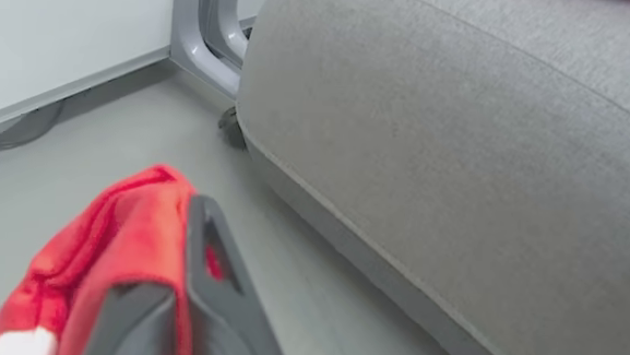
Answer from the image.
* **larger camera distance the spot at pixel x=31, y=185 or the spot at pixel x=378, y=32:** the spot at pixel x=31, y=185
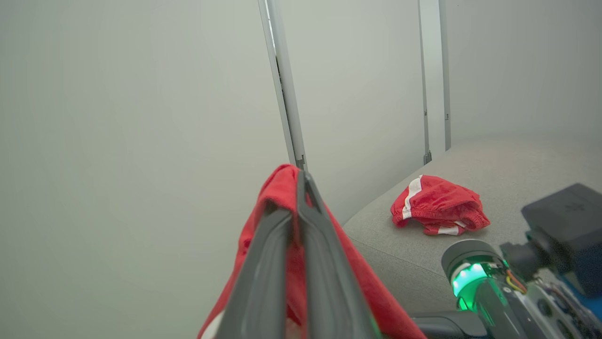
* **larger camera distance the spot at pixel x=456, y=198 or the spot at pixel x=228, y=215:** the spot at pixel x=228, y=215
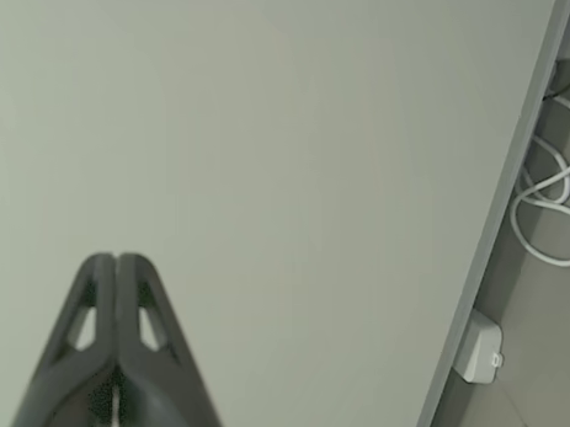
* **larger camera distance the spot at pixel x=539, y=236 or the spot at pixel x=137, y=42:** the spot at pixel x=539, y=236
